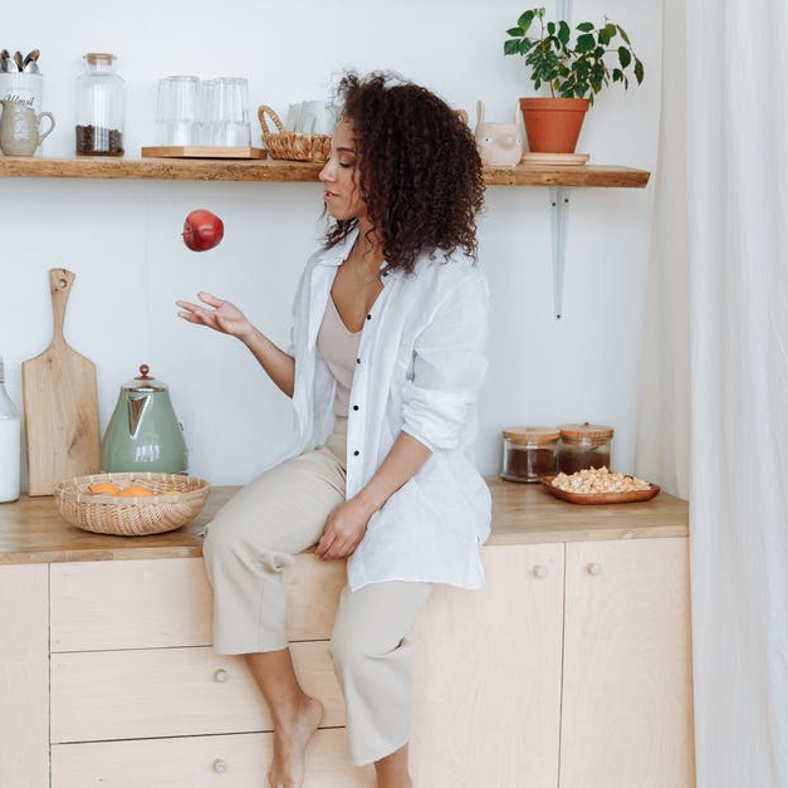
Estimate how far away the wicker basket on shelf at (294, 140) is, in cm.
285.9
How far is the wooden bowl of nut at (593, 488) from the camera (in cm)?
301.0
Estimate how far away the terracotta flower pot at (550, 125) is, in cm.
305.3
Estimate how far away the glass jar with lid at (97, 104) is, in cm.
288.1
